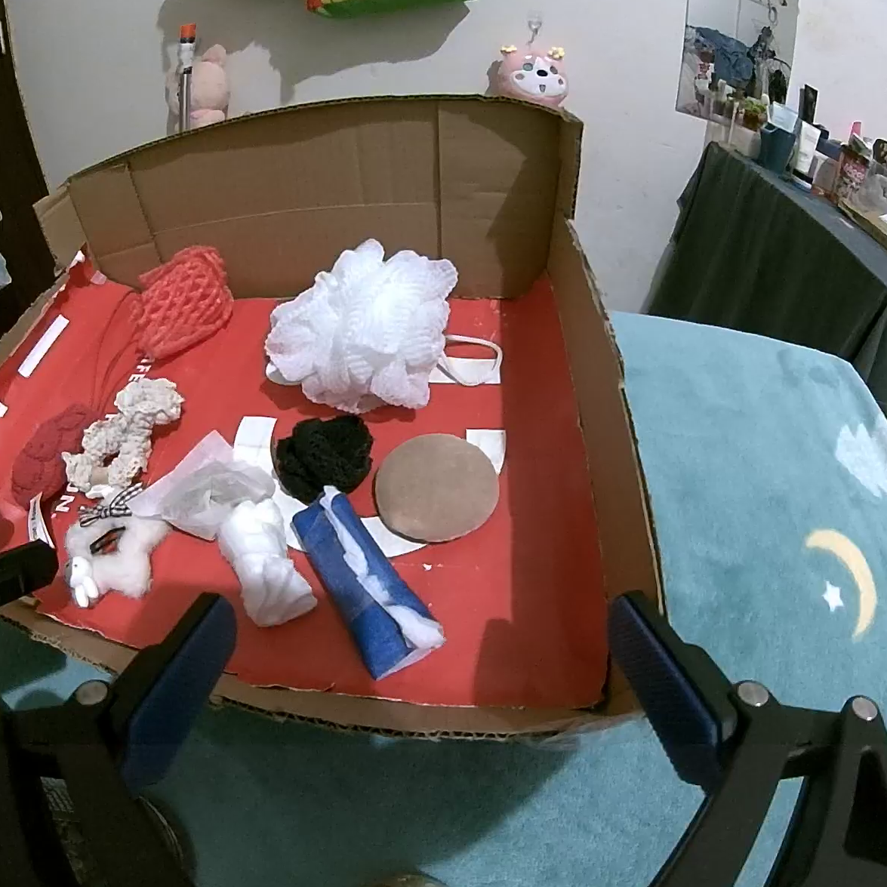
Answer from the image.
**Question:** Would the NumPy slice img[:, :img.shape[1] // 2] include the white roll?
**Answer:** yes

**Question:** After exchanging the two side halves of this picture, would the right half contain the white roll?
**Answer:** yes

